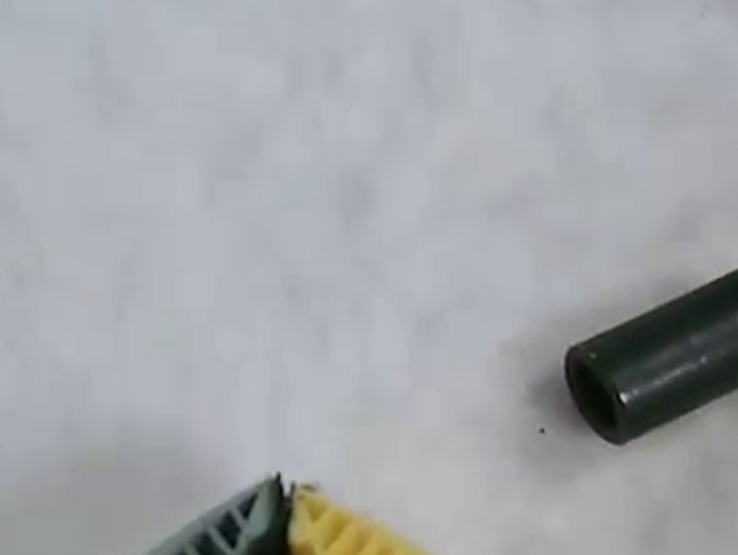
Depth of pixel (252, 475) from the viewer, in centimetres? About 15.1 cm
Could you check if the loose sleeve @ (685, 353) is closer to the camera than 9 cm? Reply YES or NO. NO
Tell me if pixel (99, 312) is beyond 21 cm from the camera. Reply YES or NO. NO
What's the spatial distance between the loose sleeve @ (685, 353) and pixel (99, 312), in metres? About 0.098 m
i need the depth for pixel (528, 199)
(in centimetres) About 17.1 cm
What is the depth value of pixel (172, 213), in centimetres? About 16.5 cm
